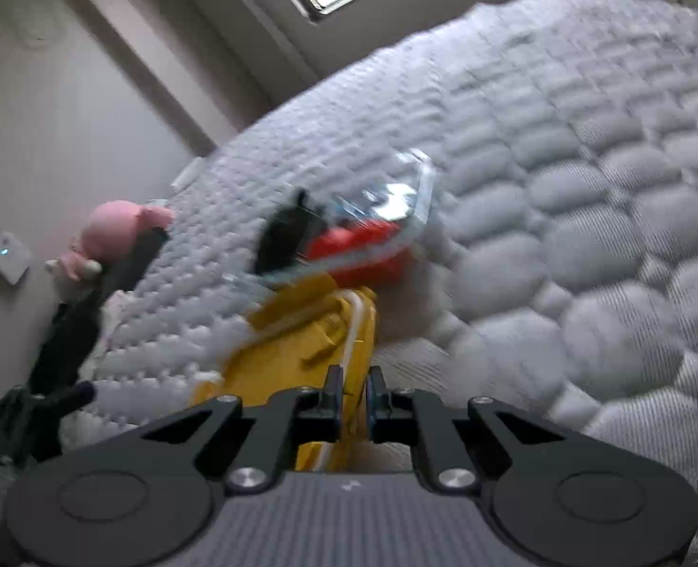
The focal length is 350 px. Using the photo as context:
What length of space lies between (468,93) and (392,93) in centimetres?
23.3

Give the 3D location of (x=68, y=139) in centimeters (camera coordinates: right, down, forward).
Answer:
(-116.1, -60.4, 104.2)

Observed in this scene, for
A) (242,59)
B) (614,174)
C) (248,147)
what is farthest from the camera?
(242,59)

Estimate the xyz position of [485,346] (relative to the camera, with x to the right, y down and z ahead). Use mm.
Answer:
(80, 37, 196)

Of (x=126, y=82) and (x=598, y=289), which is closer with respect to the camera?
(x=598, y=289)

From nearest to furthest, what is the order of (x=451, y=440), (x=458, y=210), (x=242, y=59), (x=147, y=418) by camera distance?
(x=451, y=440)
(x=458, y=210)
(x=147, y=418)
(x=242, y=59)

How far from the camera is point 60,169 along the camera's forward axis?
39.93 inches

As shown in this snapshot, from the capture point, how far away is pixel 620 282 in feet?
0.544

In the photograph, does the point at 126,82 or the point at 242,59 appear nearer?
the point at 126,82

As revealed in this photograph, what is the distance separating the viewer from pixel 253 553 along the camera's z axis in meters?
0.039

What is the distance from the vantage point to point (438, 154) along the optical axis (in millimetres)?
376

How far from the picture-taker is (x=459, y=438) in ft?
0.222

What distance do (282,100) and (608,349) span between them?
2.350 metres

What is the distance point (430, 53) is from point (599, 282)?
31.95 inches

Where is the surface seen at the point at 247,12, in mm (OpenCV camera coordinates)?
(-615, -1644, 1631)

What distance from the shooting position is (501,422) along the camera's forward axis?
0.073 m

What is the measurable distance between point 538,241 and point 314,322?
161mm

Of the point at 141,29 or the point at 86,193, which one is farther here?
the point at 141,29

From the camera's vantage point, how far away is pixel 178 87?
149.0 cm

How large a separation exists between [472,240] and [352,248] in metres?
0.093

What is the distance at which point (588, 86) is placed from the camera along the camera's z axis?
305 mm

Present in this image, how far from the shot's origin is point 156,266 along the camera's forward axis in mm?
767

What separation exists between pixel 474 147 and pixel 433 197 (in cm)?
8.3
